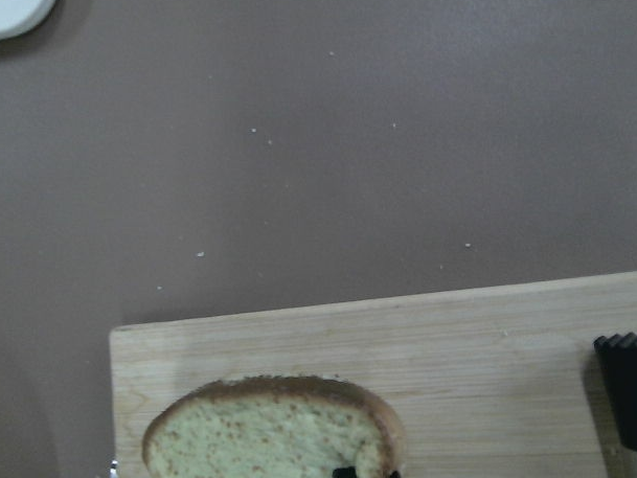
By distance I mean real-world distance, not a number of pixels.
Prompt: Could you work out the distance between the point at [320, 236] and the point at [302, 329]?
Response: Just about 48 millimeters.

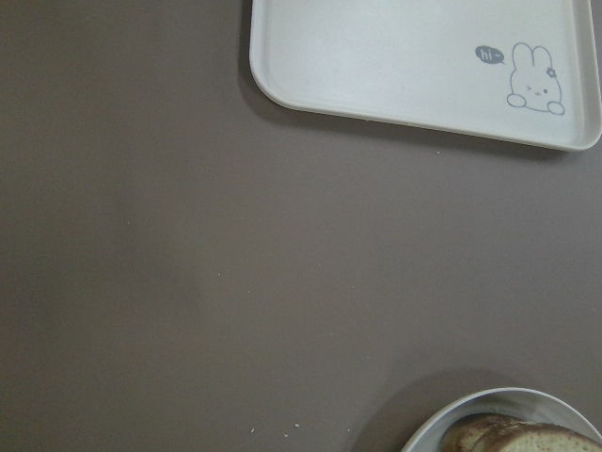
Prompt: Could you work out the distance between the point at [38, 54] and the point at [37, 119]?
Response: Just about 44 millimeters.

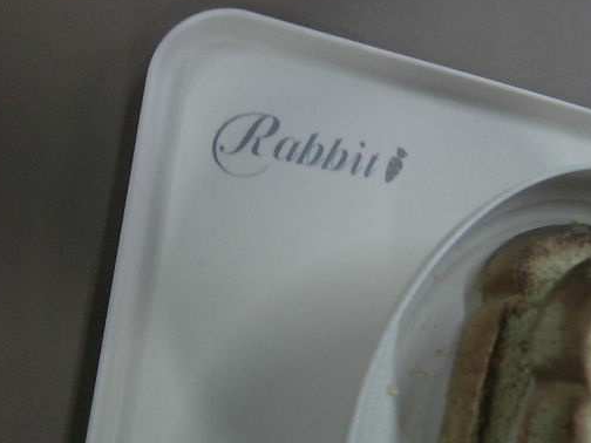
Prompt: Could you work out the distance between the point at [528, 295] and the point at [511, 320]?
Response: Just about 9 millimeters.

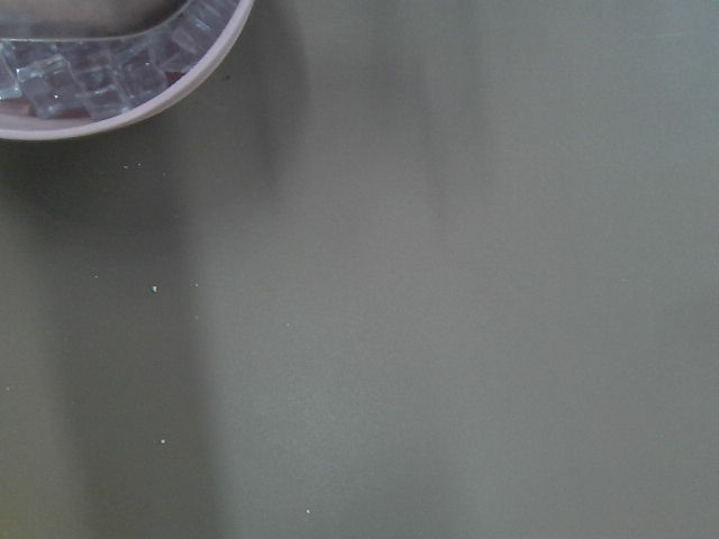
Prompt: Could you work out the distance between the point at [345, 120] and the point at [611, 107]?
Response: Just about 166 millimeters.

